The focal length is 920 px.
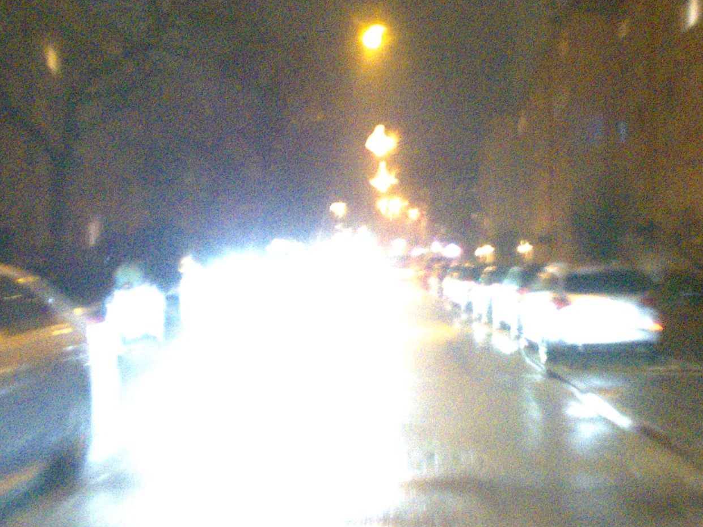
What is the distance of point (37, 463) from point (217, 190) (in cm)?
4718

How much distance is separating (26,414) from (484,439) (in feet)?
13.1

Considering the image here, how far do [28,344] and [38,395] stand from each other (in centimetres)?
60

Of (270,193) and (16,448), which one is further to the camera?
(270,193)

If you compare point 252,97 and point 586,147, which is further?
point 586,147

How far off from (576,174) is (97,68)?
32413mm

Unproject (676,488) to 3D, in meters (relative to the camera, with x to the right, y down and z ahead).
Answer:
(2.31, 1.53, 6.36)

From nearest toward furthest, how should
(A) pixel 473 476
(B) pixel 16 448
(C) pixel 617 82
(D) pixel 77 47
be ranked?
(B) pixel 16 448 → (A) pixel 473 476 → (D) pixel 77 47 → (C) pixel 617 82

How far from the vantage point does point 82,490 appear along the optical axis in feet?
20.7

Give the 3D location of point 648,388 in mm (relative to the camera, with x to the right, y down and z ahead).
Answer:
(3536, 1418, 10678)

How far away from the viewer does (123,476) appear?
6623mm

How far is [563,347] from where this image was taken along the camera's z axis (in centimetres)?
1344

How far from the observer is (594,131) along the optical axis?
52303 millimetres

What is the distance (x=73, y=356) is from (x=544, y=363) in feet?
28.5

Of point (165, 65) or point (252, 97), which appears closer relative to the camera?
point (165, 65)

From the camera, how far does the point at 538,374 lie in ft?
43.4

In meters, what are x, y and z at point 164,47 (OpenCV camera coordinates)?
(-5.65, -6.24, 28.27)

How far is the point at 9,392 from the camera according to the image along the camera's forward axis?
5.24m

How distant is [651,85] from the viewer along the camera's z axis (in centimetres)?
4387

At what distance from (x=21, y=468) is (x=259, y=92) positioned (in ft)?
75.5

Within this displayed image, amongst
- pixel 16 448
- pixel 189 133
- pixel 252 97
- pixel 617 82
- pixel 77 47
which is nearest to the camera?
pixel 16 448

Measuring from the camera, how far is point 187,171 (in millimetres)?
40040

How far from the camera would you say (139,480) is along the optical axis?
6.64 m
